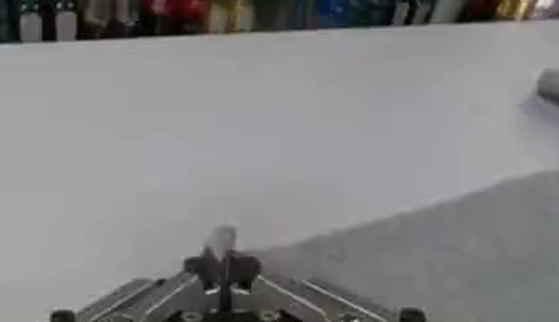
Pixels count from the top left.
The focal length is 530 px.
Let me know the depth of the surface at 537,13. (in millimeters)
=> 1796 mm
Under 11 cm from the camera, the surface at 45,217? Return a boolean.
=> false
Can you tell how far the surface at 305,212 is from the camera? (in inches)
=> 11.0 in
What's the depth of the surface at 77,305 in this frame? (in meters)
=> 0.204 m
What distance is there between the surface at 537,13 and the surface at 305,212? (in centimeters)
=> 177.8 cm
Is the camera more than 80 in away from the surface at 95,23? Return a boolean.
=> false
